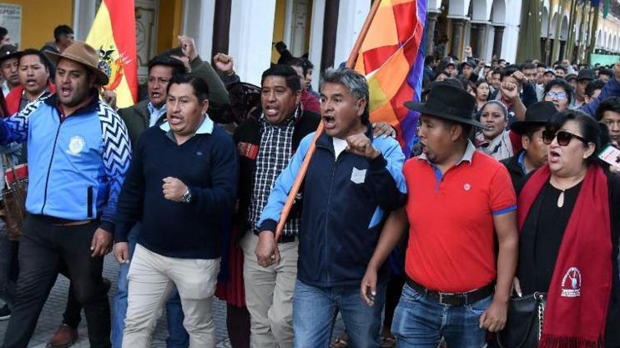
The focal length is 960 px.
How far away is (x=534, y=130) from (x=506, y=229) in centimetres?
124

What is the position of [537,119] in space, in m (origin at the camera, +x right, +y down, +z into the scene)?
(1.23, -0.29, 5.19)

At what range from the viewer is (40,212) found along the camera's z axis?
5.10 metres

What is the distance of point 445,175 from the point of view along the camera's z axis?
4274 millimetres

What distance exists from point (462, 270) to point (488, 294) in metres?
0.19

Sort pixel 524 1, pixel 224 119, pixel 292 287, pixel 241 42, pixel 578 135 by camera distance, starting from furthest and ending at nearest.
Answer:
pixel 524 1 > pixel 241 42 > pixel 224 119 > pixel 292 287 > pixel 578 135

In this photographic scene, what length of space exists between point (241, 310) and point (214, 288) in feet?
1.64

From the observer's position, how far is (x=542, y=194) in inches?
163

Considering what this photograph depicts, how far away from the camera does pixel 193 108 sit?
4883mm

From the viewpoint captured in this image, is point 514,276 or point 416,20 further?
point 416,20

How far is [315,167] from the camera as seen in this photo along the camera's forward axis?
4.59m

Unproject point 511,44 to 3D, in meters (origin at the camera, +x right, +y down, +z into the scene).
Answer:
(7.45, -4.77, 35.56)

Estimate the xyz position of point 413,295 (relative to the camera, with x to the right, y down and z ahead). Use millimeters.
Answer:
(475, 559, 4380)

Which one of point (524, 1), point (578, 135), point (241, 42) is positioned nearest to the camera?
point (578, 135)

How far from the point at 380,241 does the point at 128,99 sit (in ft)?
9.24

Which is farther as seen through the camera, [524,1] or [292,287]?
[524,1]

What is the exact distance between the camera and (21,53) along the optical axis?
20.3 ft

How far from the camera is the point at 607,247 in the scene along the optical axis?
4012 millimetres

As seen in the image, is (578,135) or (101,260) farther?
(101,260)

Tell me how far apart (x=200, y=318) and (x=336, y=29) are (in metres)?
16.4

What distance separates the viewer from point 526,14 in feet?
80.4

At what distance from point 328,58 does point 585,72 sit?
823 centimetres

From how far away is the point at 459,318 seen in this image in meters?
4.30
